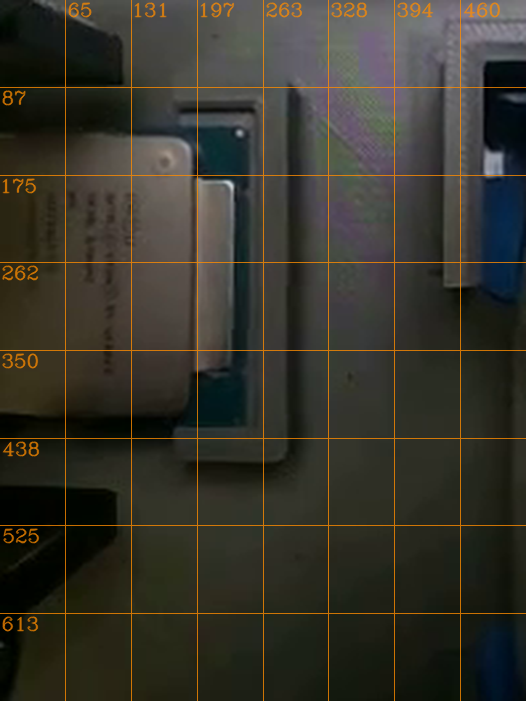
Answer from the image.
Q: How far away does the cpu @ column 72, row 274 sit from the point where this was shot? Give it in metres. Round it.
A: 0.16 meters
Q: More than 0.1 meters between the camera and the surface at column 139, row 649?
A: yes
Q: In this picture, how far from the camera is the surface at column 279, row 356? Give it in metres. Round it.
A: 0.16 meters
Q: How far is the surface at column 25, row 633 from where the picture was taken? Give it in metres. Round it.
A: 0.18 meters
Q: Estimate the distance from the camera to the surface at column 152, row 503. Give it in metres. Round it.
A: 0.18 meters
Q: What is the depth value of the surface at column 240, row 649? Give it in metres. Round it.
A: 0.18 meters
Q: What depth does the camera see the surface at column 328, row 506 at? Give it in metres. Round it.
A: 0.17 meters
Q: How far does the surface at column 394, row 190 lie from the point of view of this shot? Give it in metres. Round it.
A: 0.16 meters
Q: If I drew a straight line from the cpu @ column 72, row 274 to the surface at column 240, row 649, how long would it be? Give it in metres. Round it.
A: 0.07 meters
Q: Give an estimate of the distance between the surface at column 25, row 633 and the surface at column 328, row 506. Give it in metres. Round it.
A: 0.05 meters
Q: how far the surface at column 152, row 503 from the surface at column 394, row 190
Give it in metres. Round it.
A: 0.06 meters
